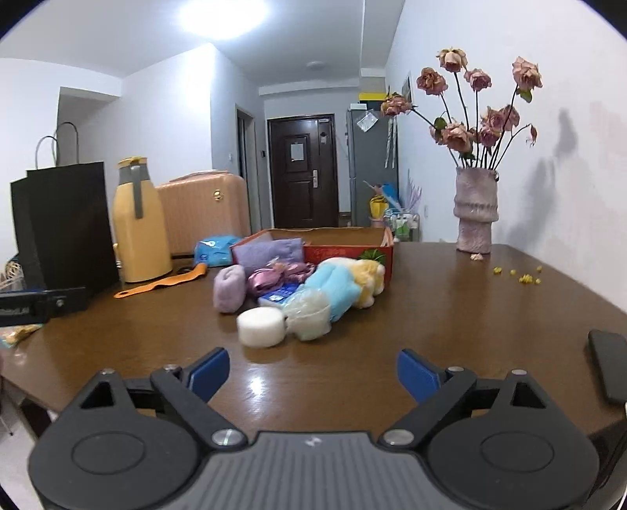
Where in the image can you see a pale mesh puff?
[309,316]

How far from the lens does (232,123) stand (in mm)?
3199

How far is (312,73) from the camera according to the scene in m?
3.633

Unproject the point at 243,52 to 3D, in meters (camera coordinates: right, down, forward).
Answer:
(-0.888, -2.868, 2.697)

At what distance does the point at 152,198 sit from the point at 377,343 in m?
0.614

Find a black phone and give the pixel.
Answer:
[609,365]

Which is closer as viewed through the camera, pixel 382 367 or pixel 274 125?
pixel 382 367

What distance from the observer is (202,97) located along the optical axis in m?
2.512

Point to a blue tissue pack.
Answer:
(280, 294)

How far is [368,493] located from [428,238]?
6.924 ft

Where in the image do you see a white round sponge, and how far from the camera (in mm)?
(262, 326), 346 mm

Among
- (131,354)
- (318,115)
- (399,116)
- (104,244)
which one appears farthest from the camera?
(318,115)

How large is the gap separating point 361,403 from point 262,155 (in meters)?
4.893

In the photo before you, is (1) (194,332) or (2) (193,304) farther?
(2) (193,304)

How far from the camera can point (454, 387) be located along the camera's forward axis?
0.252 ft

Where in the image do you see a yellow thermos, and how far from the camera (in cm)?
(139,223), 59.1 cm

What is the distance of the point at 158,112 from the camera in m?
2.582

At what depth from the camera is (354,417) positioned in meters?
0.234

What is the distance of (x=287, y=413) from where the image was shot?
244 millimetres

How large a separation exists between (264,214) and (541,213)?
14.622 feet

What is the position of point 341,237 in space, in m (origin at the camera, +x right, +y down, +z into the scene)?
(0.070, -0.119, 0.758)

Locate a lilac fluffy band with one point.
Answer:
(229, 288)

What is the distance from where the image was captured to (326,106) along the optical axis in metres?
4.353
